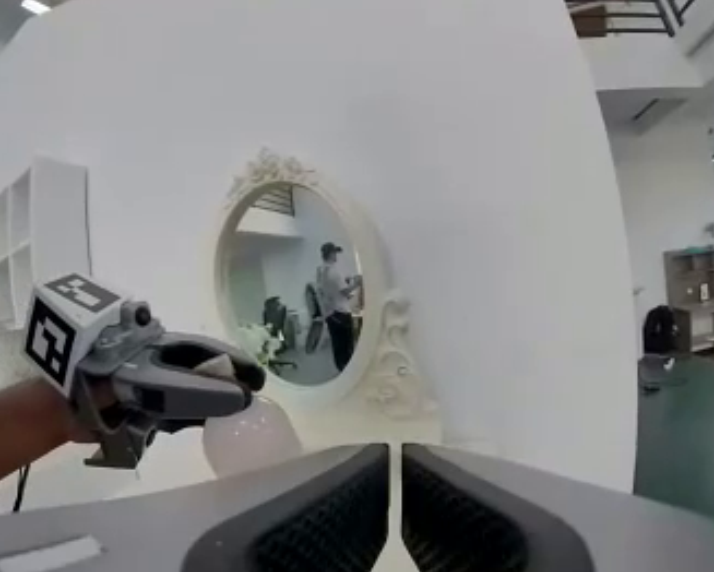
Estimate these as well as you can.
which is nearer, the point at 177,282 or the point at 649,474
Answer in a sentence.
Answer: From the camera's viewpoint, the closer of the point at 177,282 and the point at 649,474 is the point at 177,282.
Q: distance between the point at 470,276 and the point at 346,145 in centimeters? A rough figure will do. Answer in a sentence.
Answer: From the point at 470,276 to the point at 346,145 it is 50cm.
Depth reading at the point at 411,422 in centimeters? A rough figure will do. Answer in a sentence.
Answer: From the lens, the point at 411,422 is about 86cm away.
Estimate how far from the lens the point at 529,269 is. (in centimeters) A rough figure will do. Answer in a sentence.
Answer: The range from the camera to the point at 529,269 is 77cm.
